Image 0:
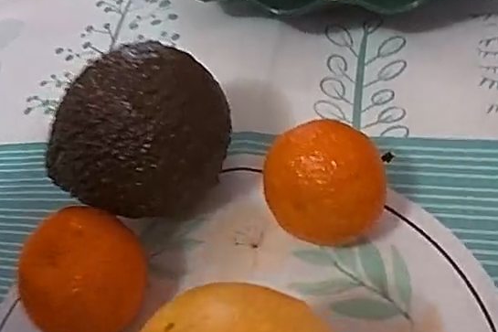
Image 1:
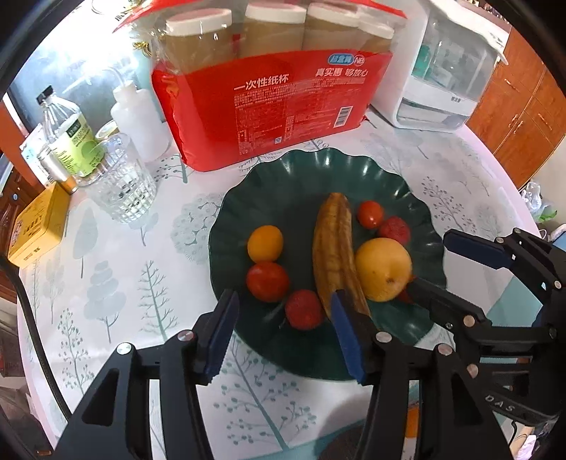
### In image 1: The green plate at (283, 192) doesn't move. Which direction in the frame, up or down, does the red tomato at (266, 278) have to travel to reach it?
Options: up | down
up

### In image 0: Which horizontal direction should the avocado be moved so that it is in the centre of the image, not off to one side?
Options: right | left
right

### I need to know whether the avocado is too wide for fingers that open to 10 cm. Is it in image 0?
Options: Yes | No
No

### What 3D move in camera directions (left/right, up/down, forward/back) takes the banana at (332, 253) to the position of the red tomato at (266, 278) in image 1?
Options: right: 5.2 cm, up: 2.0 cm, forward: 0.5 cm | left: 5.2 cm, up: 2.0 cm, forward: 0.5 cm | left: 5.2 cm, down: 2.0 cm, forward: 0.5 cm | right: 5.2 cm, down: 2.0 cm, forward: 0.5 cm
left: 5.2 cm, down: 2.0 cm, forward: 0.5 cm

